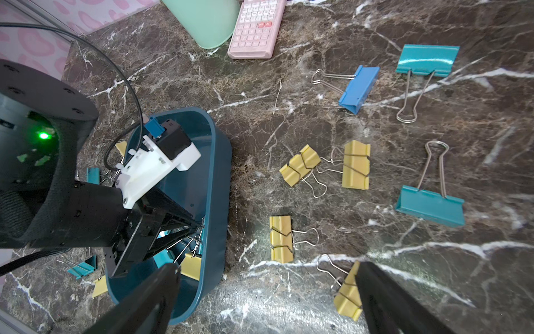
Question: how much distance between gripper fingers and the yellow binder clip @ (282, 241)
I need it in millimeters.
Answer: approx 133 millimeters

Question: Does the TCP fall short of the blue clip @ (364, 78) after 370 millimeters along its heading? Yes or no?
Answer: No

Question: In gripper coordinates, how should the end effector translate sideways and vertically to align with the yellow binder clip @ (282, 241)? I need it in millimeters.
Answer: It's 20 millimeters to the right and 85 millimeters down in the gripper's frame.

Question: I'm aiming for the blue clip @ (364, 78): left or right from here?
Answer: The answer is right.

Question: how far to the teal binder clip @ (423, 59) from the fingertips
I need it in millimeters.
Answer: Something like 267 millimeters.

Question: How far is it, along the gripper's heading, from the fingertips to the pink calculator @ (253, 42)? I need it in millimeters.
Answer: I'd say 291 millimeters.

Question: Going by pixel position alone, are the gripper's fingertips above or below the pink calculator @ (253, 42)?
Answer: The gripper's fingertips appear below the pink calculator @ (253, 42) in the camera image.

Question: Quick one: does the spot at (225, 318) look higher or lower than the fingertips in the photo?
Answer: In the photo, the spot at (225, 318) appears lower than the fingertips.

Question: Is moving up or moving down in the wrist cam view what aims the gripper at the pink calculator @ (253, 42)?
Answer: The gripper should go up.

